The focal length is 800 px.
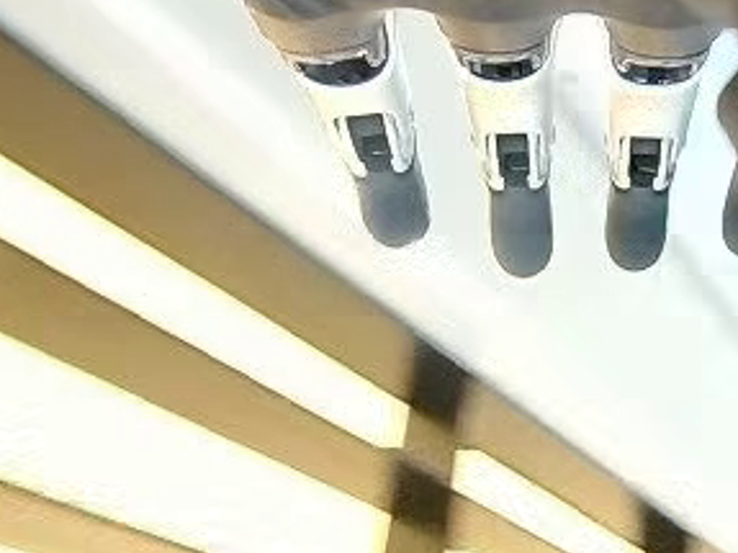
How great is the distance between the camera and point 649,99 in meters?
0.152

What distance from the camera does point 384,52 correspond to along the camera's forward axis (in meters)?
0.134

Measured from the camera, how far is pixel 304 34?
0.393 ft

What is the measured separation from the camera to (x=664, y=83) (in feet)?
0.486

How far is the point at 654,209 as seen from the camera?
0.176 metres
